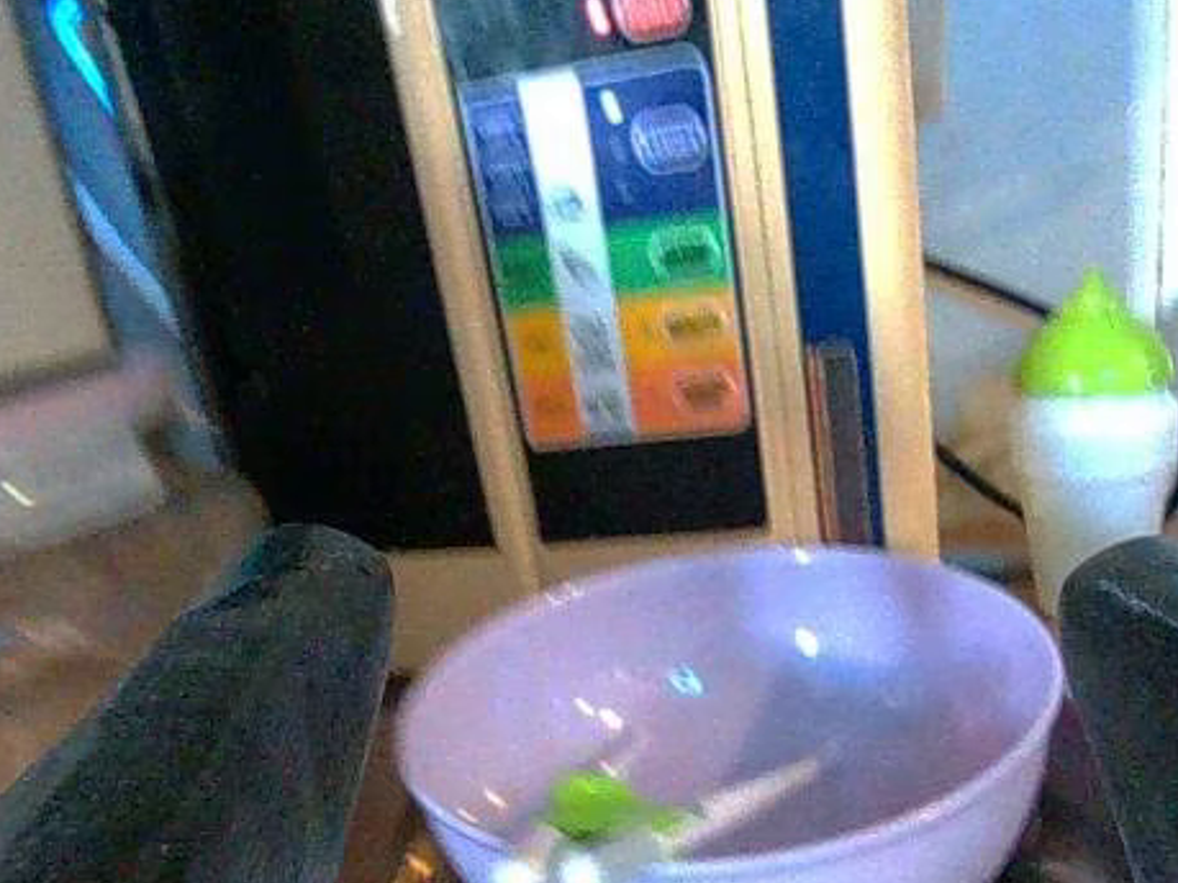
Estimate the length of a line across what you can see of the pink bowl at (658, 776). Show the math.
Actual span ~ 12.6 cm
Endpoints: (404, 776), (1040, 776)
Span in the image = 1040 - 404 = 636 px
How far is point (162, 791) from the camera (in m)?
0.06
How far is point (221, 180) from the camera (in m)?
0.30
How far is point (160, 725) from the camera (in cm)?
6.7
